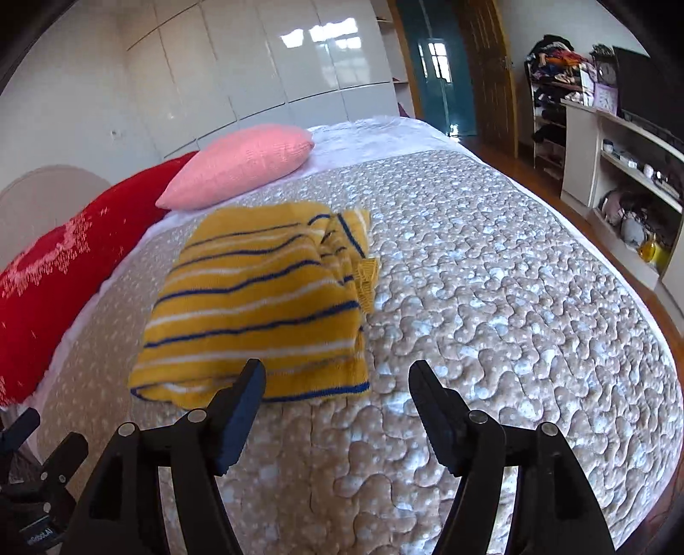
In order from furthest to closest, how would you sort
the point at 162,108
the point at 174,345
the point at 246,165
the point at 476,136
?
the point at 476,136 > the point at 162,108 > the point at 246,165 > the point at 174,345

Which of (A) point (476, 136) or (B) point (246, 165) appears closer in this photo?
(B) point (246, 165)

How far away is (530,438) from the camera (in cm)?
5.8

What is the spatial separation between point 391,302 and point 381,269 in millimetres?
46

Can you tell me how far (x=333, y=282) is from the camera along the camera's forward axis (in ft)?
0.555

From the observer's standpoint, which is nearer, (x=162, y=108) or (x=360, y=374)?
(x=360, y=374)

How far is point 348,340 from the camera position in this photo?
151 mm

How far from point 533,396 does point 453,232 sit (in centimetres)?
19.4

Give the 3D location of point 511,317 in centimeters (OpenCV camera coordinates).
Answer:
(13.3, 1.8, 16.9)

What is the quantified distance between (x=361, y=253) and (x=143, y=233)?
2.473 feet

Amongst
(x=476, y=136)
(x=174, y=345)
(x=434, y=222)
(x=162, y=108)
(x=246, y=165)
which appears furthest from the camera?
(x=476, y=136)

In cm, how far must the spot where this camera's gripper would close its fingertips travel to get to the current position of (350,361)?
3.2

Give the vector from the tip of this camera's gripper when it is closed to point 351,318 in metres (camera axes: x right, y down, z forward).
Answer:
(0.007, -0.022, 0.025)

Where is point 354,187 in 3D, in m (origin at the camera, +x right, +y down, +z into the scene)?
(0.029, -0.186, 0.429)

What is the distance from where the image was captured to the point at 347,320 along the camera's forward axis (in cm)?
15.4

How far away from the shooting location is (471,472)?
4.9 cm

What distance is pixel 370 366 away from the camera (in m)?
0.177

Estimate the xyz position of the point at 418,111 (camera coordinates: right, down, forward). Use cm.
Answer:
(84.7, -192.1, 218.1)

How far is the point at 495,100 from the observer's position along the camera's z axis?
1.659 meters

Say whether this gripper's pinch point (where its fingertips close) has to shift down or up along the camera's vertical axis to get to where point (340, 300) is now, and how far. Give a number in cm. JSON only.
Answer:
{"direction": "up", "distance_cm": 3.3}

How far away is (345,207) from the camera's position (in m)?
0.376

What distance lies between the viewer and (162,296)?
0.203 metres

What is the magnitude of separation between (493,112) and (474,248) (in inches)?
108.21

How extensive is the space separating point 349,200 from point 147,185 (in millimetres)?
747

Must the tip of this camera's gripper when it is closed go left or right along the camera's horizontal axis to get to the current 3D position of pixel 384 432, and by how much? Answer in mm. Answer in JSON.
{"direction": "right", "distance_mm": 27}

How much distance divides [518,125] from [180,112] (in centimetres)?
288.5

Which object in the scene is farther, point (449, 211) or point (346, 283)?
point (449, 211)
